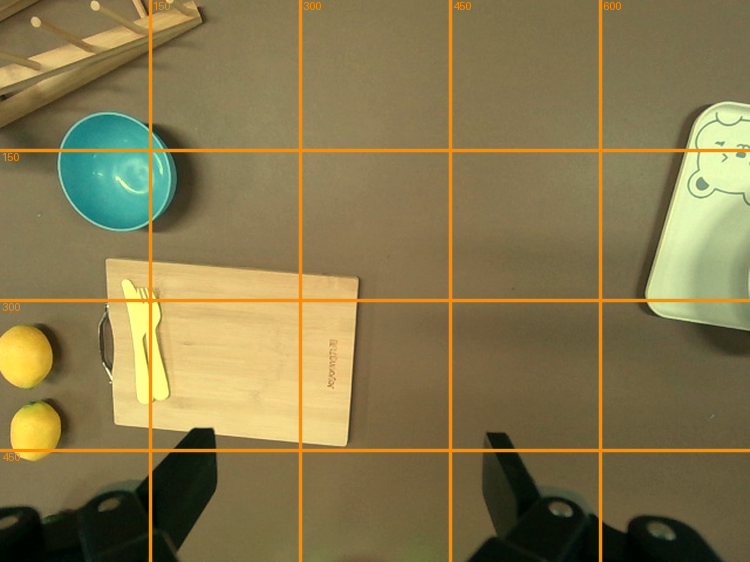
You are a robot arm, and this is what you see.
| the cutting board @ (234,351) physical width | 32.5 centimetres. |
